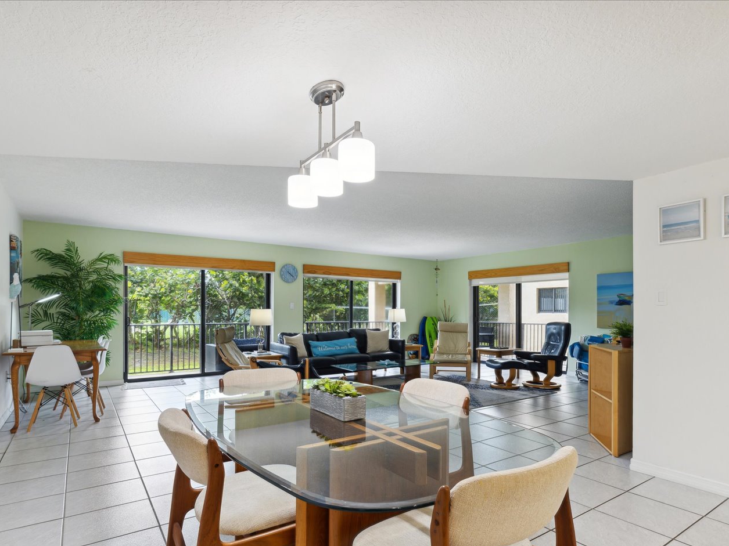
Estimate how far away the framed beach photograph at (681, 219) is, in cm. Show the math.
Endpoints: (658, 221), (703, 221)
Actual size ≈ 28.2 cm
Size in the image = 703 − 658 = 45 px
Focal length ≈ 450 px
Depth = focal length × actual size ÷ size in the image = 450 × 28.2 ÷ 45 = 282.0 cm
